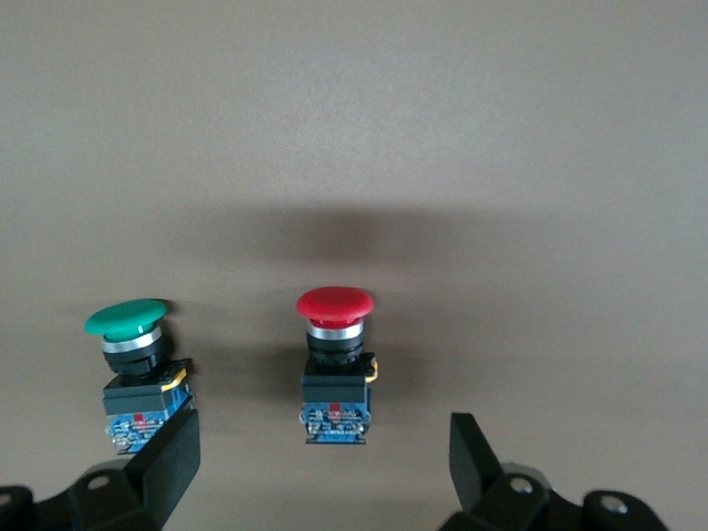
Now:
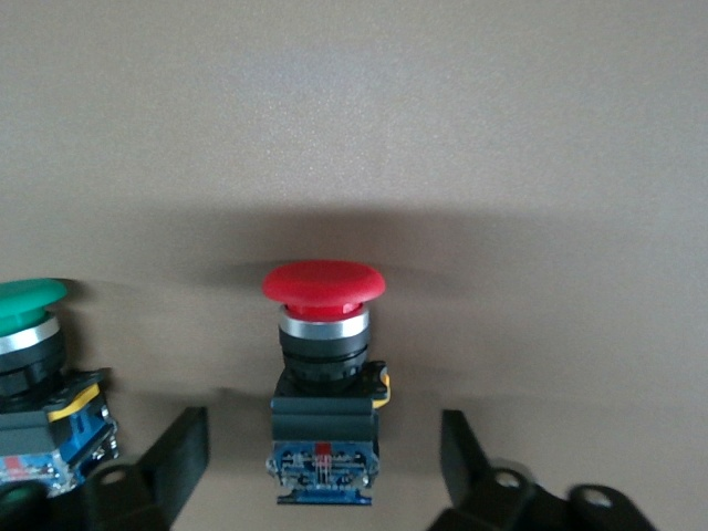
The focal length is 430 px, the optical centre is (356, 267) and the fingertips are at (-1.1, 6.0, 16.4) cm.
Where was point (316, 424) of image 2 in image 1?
[330, 392]
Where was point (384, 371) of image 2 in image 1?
[373, 359]
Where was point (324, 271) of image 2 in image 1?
[334, 297]
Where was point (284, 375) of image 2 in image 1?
[309, 361]
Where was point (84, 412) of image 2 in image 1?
[178, 386]
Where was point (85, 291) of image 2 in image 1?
[176, 308]
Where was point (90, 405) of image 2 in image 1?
[181, 382]
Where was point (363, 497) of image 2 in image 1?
[360, 439]
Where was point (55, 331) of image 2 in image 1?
[160, 334]
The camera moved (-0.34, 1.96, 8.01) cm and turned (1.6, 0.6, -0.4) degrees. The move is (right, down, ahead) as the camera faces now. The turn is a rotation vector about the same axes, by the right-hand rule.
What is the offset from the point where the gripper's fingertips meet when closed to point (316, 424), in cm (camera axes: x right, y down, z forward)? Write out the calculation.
Match in image 1: (330, 392)
Lens distortion: small
Corrected for the turn = (330, 392) rotated by (-1.6, -0.6, 0.4) degrees = (324, 405)
Shift in y = 405 - 424 = -19 px
Pixels from centre = 405 - 267 = 138 px
Depth = (focal length × move down - pixels from centre × move ahead) / shift = (430 × 1.96 - 138 × 8.01) / (-19) = (842.8 - 1105.38) / (-19) = -262.58 / (-19) = 13.8 cm
Right of the camera = (x - centre x) × depth / focal length = (316 - 356) × 13.8 / 430 = -1.3 cm
Down from the camera = (y - centre y) × depth / focal length = (424 - 267) × 13.8 / 430 = 5.0 cm
From the fingertips = (right, down, depth) - fingertips = (-1.3, 5.0, 13.8) - (-1.1, 6.0, 16.4) = (-0.2, -1.0, -2.6) cm
Between the fingers? maybe
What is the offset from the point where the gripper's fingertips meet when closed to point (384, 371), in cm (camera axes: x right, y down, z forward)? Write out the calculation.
Match in image 1: (373, 359)
Lens distortion: small, but the point shifts too little to triangulate reliably
Depth by eye ≈ 15.4 cm
Right of the camera = (x - centre x) × depth / focal length = (384 - 356) × 15.4 / 430 = 1.0 cm
Down from the camera = (y - centre y) × depth / focal length = (371 - 267) × 15.4 / 430 = 3.7 cm
From the fingertips = (right, down, depth) - fingertips = (1.0, 3.7, 15.4) - (-1.1, 6.0, 16.4) = (2.1, -2.3, -1.0) cm
Between the fingers? no
